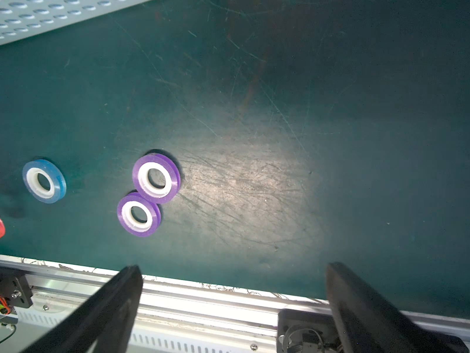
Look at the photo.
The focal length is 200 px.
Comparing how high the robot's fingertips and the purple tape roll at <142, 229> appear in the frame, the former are lower.
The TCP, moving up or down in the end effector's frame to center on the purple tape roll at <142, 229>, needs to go 8.2 centimeters down.
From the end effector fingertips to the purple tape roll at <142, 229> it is 18.4 centimeters.
